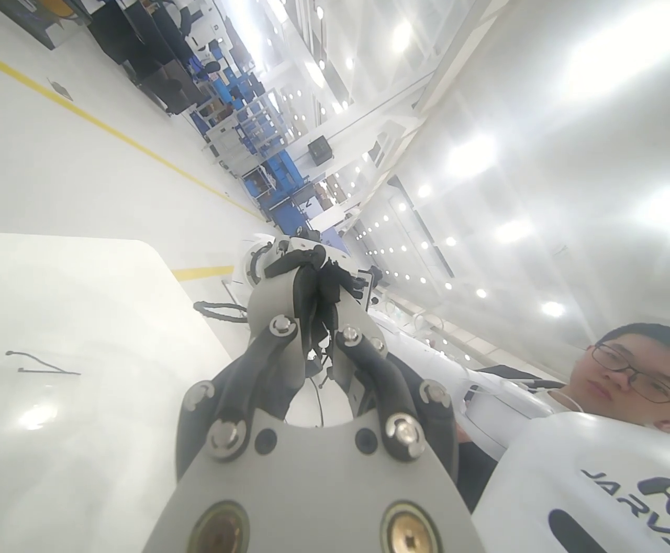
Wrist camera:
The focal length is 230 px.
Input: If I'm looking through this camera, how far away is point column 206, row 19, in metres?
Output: 3.146
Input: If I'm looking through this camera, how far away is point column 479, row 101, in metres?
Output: 5.750
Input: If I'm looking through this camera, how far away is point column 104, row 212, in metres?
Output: 1.482
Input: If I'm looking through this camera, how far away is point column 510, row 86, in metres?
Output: 5.021
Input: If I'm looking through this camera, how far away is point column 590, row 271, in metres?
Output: 5.423
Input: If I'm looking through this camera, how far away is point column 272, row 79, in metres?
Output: 7.120
